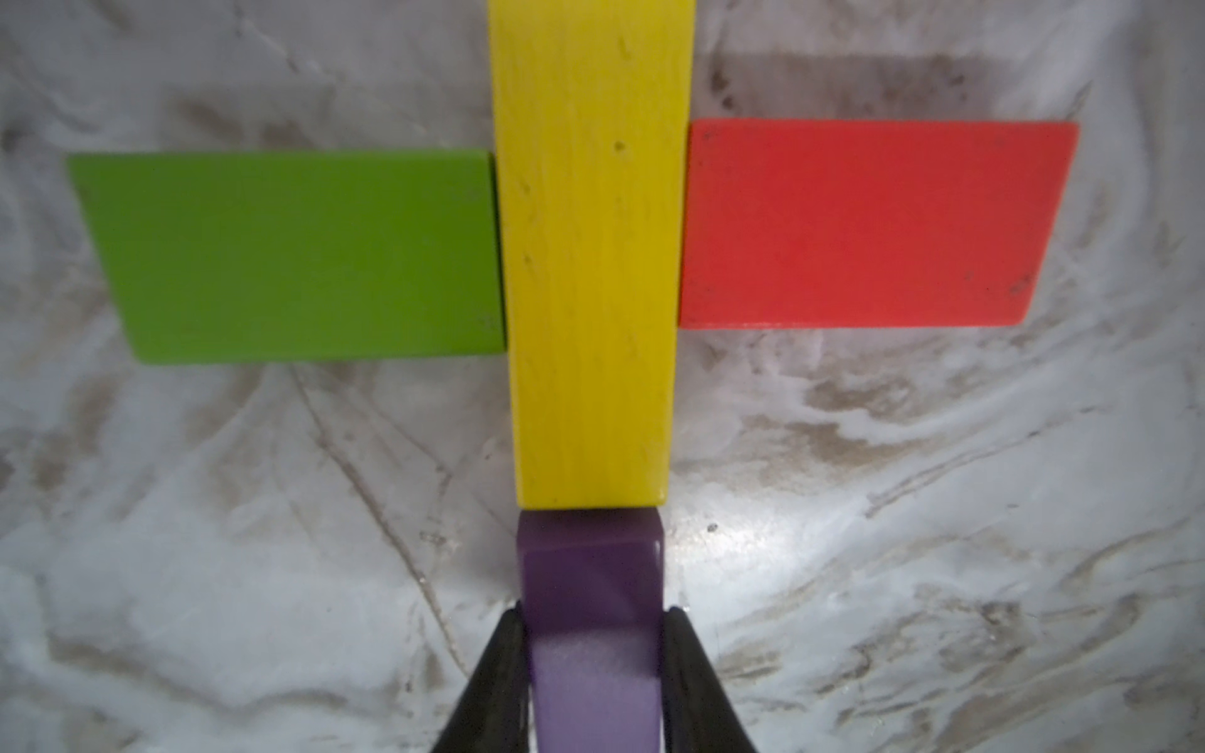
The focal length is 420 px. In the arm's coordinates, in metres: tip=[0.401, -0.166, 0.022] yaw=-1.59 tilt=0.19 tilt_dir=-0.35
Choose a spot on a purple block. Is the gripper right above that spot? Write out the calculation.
Purple block: pixel (590, 651)
Going straight down, the gripper lands at: (594, 629)
Gap right in the picture ~ -0.001 m
Gap up in the picture ~ 0.001 m
Picture right, in the arm's axes = (cos(yaw), sin(yaw)) = (cos(-1.59), sin(-1.59)) = (-0.019, -1.000)
Picture up, in the arm's axes = (-sin(yaw), cos(yaw)) = (1.000, -0.019)
Move = gap right * picture right + gap up * picture up = -0.001 * (-0.019, -1.000) + 0.001 * (1.000, -0.019) = (0.001, 0.001) m
Target = tip + move = (0.401, -0.166) + (0.001, 0.001) = (0.402, -0.165) m
Distance to move = sqrt(0.001**2 + 0.001**2) = 0.001 m
Lined up (within 0.02 m)? 0.001 < 0.02, so yes
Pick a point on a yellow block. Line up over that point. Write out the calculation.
Yellow block: pixel (590, 261)
Going straight down, the gripper lands at: (594, 629)
Gap right in the picture ~ 0.000 m
Gap up in the picture ~ 0.075 m
Picture right, in the arm's axes = (cos(yaw), sin(yaw)) = (cos(-1.59), sin(-1.59)) = (-0.019, -1.000)
Picture up, in the arm's axes = (-sin(yaw), cos(yaw)) = (1.000, -0.019)
Move = gap right * picture right + gap up * picture up = 0.000 * (-0.019, -1.000) + 0.075 * (1.000, -0.019) = (0.075, -0.001) m
Target = tip + move = (0.401, -0.166) + (0.075, -0.001) = (0.476, -0.167) m
Distance to move = sqrt(0.075**2 + (-0.001)**2) = 0.075 m
Lined up before the move (within 0.02 m)? 0.075 >= 0.02, so no
